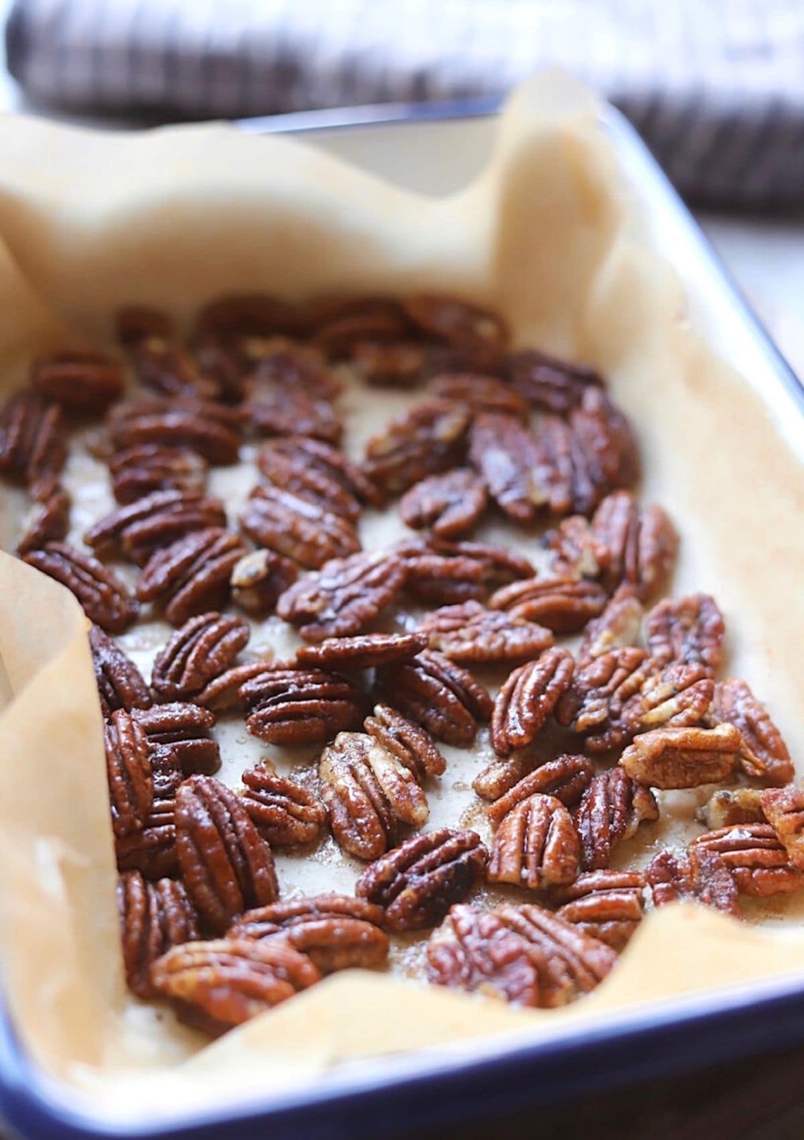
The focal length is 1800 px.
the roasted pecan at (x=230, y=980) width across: 1.6 centimetres.
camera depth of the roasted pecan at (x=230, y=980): 32.9 centimetres.
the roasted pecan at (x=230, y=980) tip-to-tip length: 3.0 centimetres.
